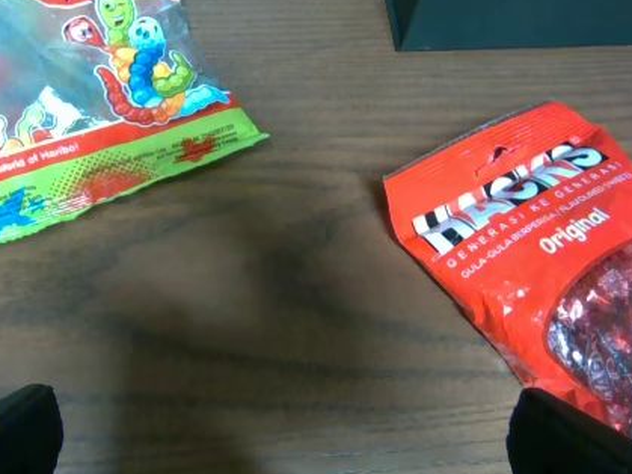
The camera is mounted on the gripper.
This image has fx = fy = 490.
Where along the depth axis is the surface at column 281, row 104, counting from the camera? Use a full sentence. From the lens, the surface at column 281, row 104 is about 23.2 cm away.
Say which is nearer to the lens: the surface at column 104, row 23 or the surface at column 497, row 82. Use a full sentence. Looking at the surface at column 104, row 23 and the surface at column 497, row 82, the camera sits closer to the surface at column 104, row 23.
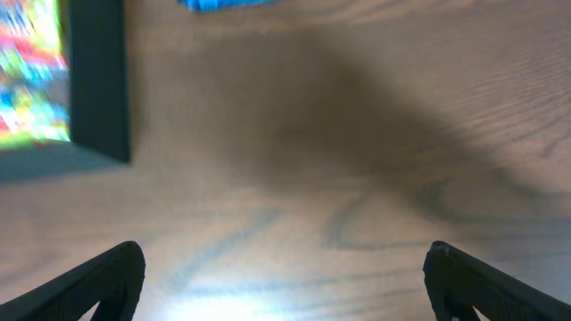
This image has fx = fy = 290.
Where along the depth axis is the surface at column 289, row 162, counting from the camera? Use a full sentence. From the lens, the surface at column 289, row 162 is about 27.2 cm away.
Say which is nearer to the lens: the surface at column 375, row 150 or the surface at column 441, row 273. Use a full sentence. Looking at the surface at column 375, row 150 and the surface at column 441, row 273, the camera sits closer to the surface at column 441, row 273.
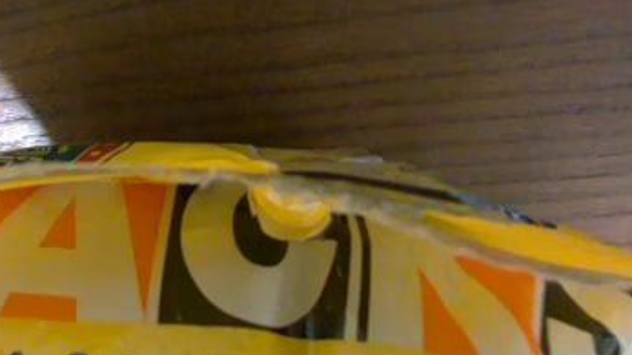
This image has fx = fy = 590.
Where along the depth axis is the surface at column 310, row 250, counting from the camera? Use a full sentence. From the lens, the surface at column 310, row 250 is about 6.4 cm away.
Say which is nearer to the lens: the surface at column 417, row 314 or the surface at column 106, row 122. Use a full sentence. Looking at the surface at column 417, row 314 and the surface at column 106, row 122, the camera sits closer to the surface at column 417, row 314.
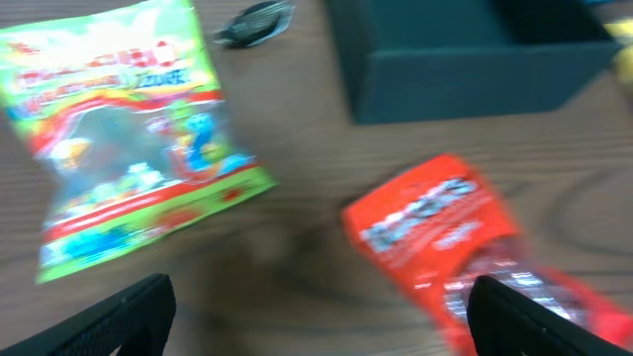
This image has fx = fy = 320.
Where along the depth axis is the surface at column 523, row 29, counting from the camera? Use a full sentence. From the lens, the surface at column 523, row 29 is about 32.6 cm away.
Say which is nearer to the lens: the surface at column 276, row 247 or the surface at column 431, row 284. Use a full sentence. Looking at the surface at column 276, row 247 and the surface at column 431, row 284, the camera sits closer to the surface at column 431, row 284.
